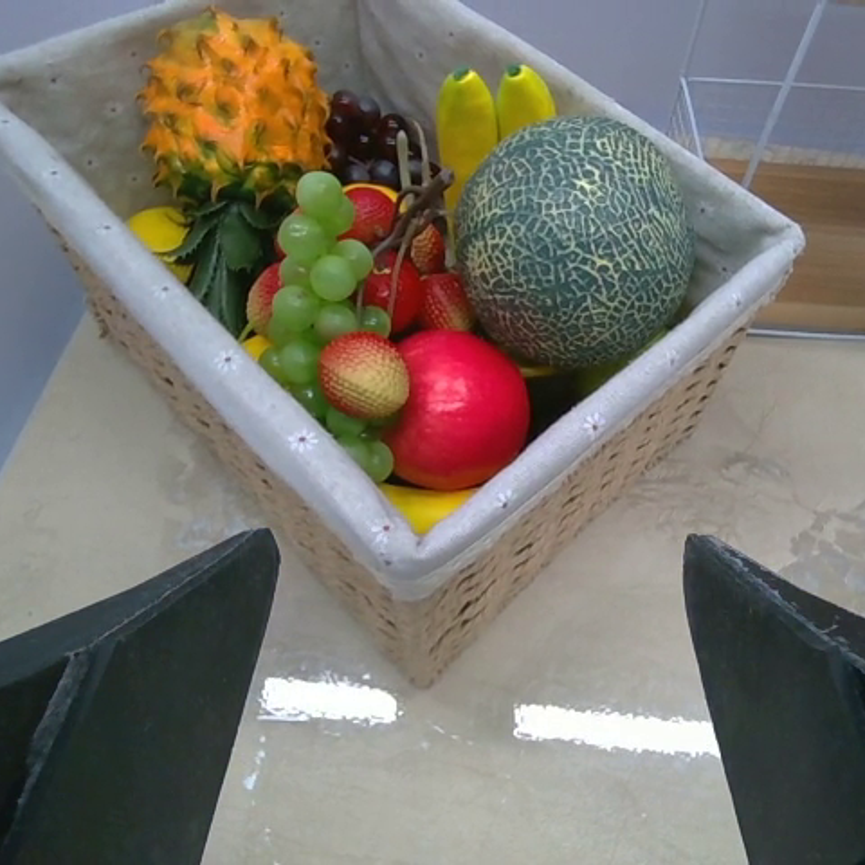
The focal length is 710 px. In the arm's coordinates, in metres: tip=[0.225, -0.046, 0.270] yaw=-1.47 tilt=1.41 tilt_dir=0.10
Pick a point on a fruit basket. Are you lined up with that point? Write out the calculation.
Fruit basket: at (54, 100)
Spot straight below the gripper: (469, 752)
Offset right in the picture ≈ -0.230 m
Offset up in the picture ≈ 0.288 m
Picture right, in the arm's axes = (cos(yaw), sin(yaw)) = (cos(-1.47), sin(-1.47)) = (0.101, -0.995)
Picture up, in the arm's axes = (-sin(yaw), cos(yaw)) = (0.995, 0.101)
Move = offset right * picture right + offset up * picture up = -0.230 * (0.101, -0.995) + 0.288 * (0.995, 0.101) = (0.263, 0.258) m
Target = tip + move = (0.225, -0.046) + (0.263, 0.258) = (0.488, 0.212) m
Distance to move = sqrt(0.263^2 + 0.258^2) = 0.368 m
Lined up (within 0.02 m)? 0.368 >= 0.02, so no
